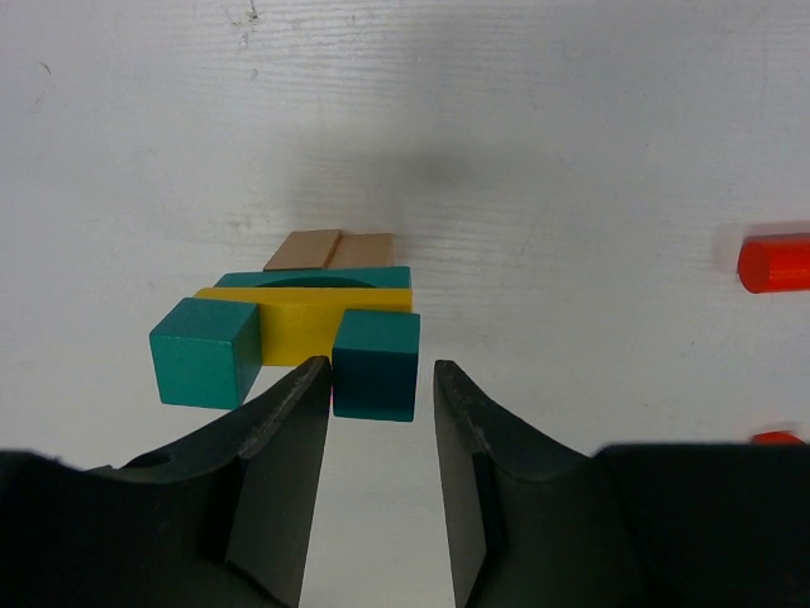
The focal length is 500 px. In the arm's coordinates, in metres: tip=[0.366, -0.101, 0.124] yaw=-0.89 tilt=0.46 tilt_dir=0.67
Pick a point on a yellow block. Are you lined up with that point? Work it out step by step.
Yellow block: at (299, 317)
Where the gripper would land: (382, 368)
Error right in the picture ≈ -0.028 m
Error up in the picture ≈ 0.008 m
Picture right, in the arm's axes = (cos(yaw), sin(yaw)) = (cos(-0.89), sin(-0.89)) = (0.629, -0.777)
Picture up, in the arm's axes = (-sin(yaw), cos(yaw)) = (0.777, 0.629)
Move = error right * picture right + error up * picture up = -0.028 * (0.629, -0.777) + 0.008 * (0.777, 0.629) = (-0.011, 0.027) m
Target = tip + move = (0.366, -0.101) + (-0.011, 0.027) = (0.355, -0.074) m
Length of the move = sqrt((-0.011)^2 + 0.027^2) = 0.029 m
Lined up (within 0.02 m)? 0.029 >= 0.02, so no
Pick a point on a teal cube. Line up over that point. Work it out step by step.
Teal cube: at (206, 342)
Where the gripper would land: (382, 368)
Error right in the picture ≈ -0.050 m
Error up in the picture ≈ 0.012 m
Picture right, in the arm's axes = (cos(yaw), sin(yaw)) = (cos(-0.89), sin(-0.89)) = (0.629, -0.777)
Picture up, in the arm's axes = (-sin(yaw), cos(yaw)) = (0.777, 0.629)
Move = error right * picture right + error up * picture up = -0.050 * (0.629, -0.777) + 0.012 * (0.777, 0.629) = (-0.022, 0.046) m
Target = tip + move = (0.366, -0.101) + (-0.022, 0.046) = (0.344, -0.055) m
Length of the move = sqrt((-0.022)^2 + 0.046^2) = 0.051 m
Already lined up (within 0.02 m)? 0.051 >= 0.02, so no
